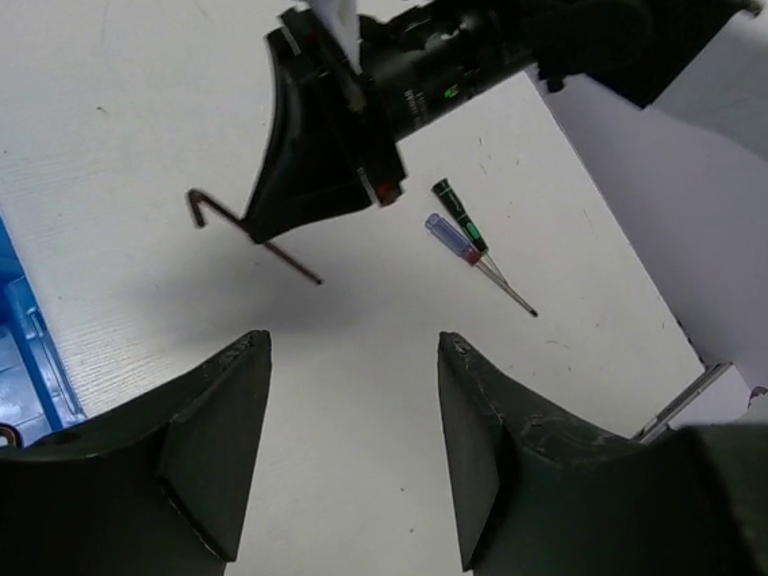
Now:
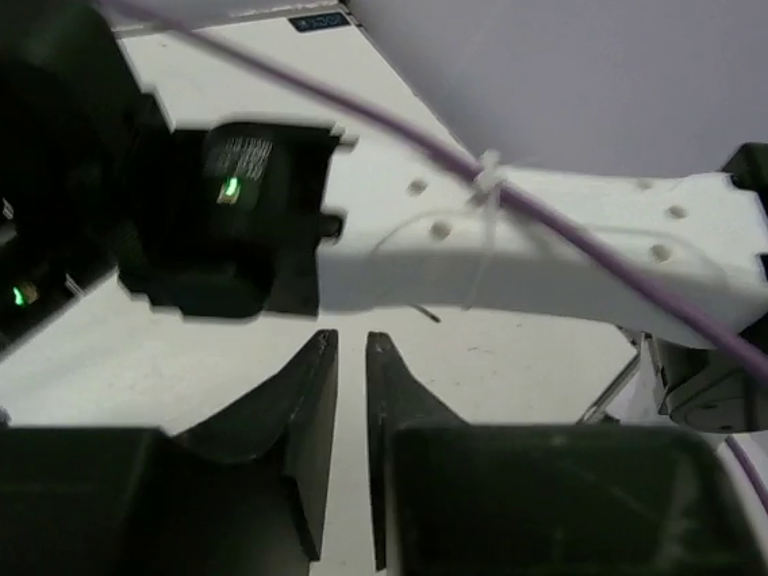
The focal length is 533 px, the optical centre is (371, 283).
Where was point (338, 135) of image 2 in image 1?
moved
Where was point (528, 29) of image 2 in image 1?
hidden
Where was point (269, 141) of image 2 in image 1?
moved
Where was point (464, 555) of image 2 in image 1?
on the gripper
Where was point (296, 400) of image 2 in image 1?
on the gripper
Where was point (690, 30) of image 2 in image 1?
out of view
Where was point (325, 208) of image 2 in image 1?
moved
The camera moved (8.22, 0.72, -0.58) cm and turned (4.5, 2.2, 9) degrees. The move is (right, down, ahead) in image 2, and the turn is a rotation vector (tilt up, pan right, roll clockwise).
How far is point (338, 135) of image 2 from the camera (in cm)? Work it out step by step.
Match in image 1: it moved, so can't triangulate
Estimated depth ≈ 22.1 cm
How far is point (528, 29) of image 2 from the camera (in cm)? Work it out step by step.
Match in image 1: hidden, so can't triangulate
Estimated depth ≈ 72.5 cm
